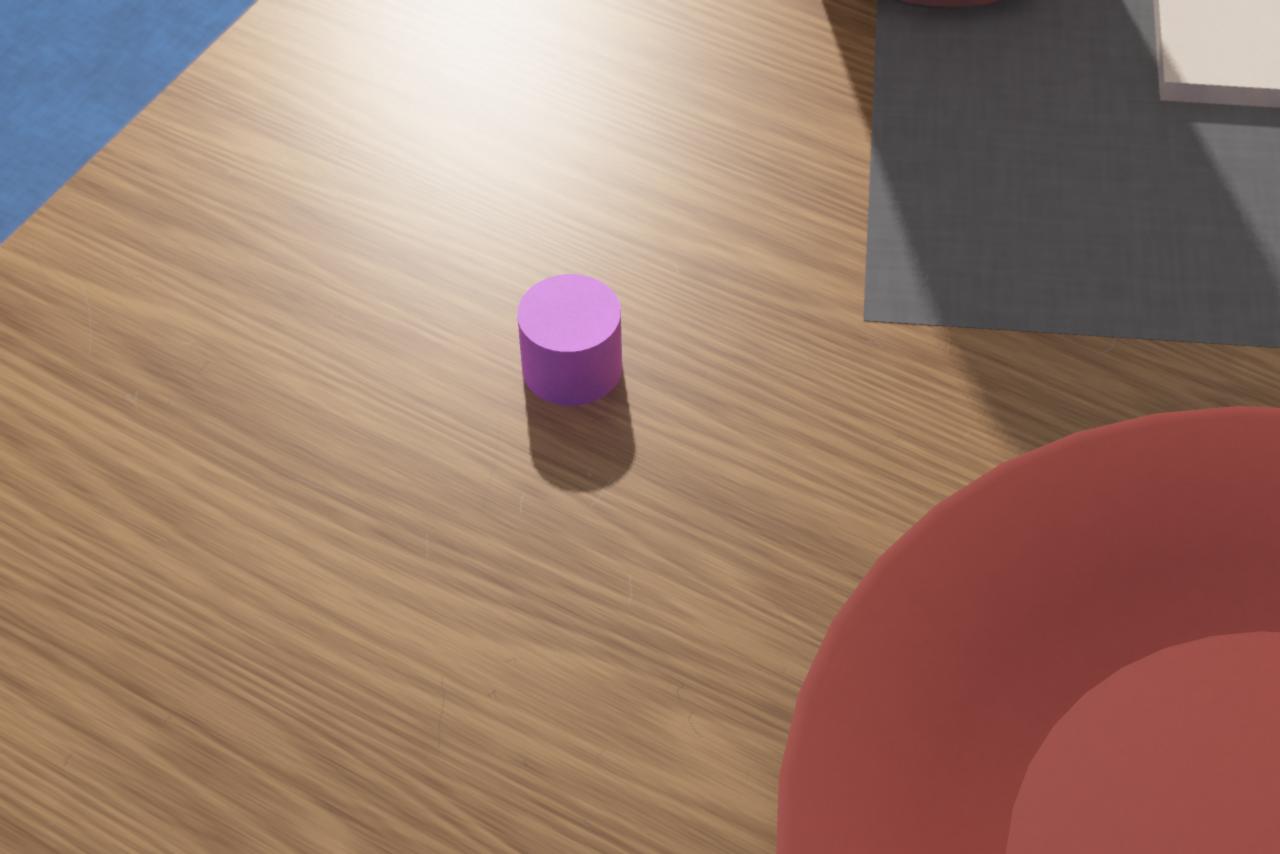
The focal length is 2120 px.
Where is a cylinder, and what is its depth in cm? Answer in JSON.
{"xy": [570, 339], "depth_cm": 49.9}
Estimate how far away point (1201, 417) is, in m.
0.477
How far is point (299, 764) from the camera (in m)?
0.453
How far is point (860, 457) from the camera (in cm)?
50.2
